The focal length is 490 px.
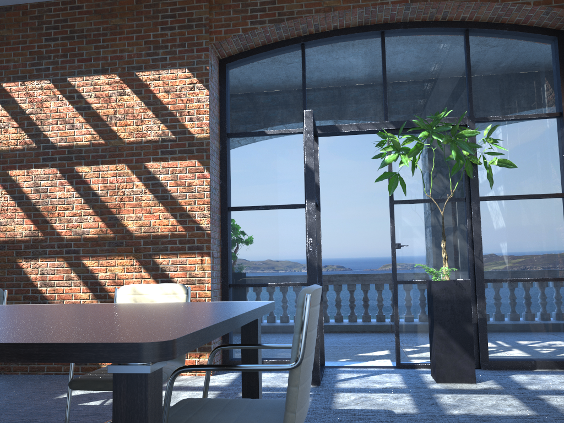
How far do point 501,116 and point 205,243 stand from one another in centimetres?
327

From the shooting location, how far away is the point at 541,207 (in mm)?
4896

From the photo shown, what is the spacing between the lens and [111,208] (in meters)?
5.03

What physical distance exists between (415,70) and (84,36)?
3558 mm

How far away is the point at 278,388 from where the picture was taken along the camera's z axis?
4159mm

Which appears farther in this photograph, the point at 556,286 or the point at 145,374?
the point at 556,286

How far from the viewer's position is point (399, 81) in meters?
5.20

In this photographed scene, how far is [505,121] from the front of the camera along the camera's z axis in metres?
5.01

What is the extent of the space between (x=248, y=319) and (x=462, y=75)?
4127 millimetres

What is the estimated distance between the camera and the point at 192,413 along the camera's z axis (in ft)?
6.66

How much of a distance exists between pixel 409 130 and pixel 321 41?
149 centimetres

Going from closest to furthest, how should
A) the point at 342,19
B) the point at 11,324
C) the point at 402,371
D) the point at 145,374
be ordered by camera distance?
1. the point at 145,374
2. the point at 11,324
3. the point at 402,371
4. the point at 342,19

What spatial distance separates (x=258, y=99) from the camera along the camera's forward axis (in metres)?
5.40

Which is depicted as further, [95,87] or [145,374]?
[95,87]

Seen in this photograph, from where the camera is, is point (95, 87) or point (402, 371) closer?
point (402, 371)

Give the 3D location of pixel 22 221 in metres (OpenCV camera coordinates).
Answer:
(-2.74, -0.10, 5.15)

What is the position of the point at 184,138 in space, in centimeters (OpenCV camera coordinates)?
(-99, -94, 498)

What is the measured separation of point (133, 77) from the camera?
5.12 meters

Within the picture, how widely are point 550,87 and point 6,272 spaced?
5.95 m

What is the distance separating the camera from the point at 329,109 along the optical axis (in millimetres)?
5284

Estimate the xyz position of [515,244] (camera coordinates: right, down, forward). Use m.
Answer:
(2.34, 0.14, 4.90)

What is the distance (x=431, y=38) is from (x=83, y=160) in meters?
3.89

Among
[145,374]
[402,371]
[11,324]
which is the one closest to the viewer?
[145,374]
